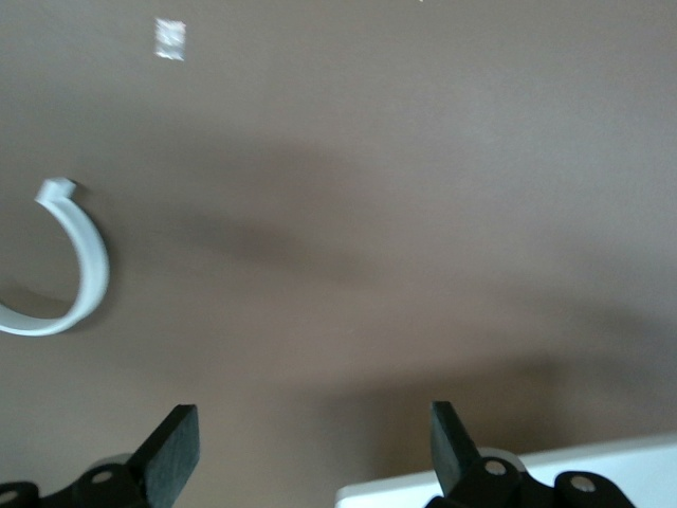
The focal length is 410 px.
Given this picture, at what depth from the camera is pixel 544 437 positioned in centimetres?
44.9

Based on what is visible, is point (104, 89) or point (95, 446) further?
point (95, 446)

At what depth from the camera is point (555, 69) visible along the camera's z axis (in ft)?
1.14

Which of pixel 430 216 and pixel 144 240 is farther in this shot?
pixel 144 240

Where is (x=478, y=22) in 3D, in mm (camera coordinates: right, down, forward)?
(114, -197, 339)

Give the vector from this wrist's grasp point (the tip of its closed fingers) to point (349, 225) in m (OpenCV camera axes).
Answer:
(0.018, -0.094, 0.232)

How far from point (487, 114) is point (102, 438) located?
55.8 cm

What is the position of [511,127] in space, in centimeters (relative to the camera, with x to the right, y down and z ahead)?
(15.0, -11.6, 36.1)

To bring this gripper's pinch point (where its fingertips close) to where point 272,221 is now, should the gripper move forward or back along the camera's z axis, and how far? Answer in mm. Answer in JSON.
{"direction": "forward", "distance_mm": 236}

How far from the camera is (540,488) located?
0.10m

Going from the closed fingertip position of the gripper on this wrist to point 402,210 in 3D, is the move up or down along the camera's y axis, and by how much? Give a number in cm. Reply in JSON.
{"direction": "up", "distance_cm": 10.8}

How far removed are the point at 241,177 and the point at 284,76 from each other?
3.88 inches

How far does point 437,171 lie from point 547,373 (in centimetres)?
24.2

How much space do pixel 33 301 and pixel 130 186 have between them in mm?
179

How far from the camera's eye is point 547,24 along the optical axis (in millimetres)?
337

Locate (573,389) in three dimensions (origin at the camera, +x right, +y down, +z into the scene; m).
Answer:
(0.245, 0.139, 0.430)

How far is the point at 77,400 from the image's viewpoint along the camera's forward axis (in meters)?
0.48

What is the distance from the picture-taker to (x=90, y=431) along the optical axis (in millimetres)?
490

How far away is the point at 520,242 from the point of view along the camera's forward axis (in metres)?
0.39

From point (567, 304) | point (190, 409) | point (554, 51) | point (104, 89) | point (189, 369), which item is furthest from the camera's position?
point (189, 369)

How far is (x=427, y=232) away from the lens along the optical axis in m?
0.39

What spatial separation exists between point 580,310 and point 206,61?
0.42 m

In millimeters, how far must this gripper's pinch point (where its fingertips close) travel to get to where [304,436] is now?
341

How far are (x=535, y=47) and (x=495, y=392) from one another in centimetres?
33.5

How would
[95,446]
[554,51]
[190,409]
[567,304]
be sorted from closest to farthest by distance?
[190,409]
[554,51]
[567,304]
[95,446]

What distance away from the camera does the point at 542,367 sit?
0.43 meters

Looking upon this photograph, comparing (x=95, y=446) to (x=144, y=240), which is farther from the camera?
(x=95, y=446)
